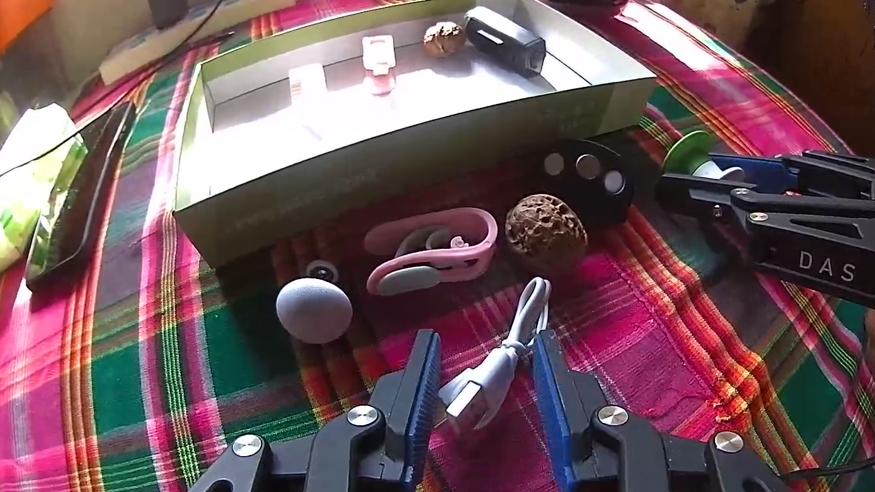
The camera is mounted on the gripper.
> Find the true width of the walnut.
0.030 meters
